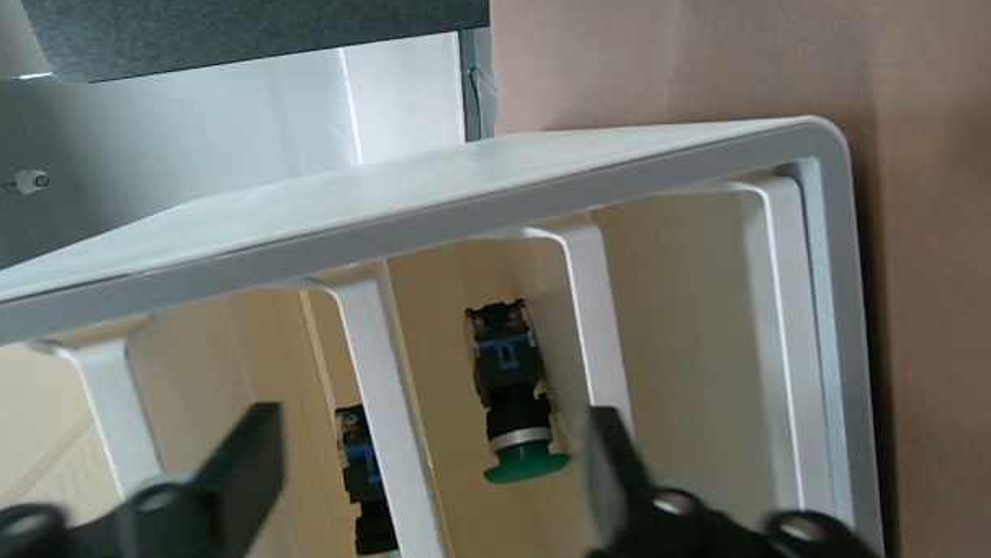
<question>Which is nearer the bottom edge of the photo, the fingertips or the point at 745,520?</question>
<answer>The point at 745,520.</answer>
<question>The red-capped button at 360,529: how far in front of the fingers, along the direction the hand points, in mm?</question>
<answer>Roughly 92 mm.</answer>
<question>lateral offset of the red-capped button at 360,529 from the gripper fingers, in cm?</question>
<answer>Left: 4 cm.</answer>
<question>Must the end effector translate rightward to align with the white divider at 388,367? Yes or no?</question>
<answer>No.</answer>
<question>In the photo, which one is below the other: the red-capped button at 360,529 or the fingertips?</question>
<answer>The red-capped button at 360,529.</answer>
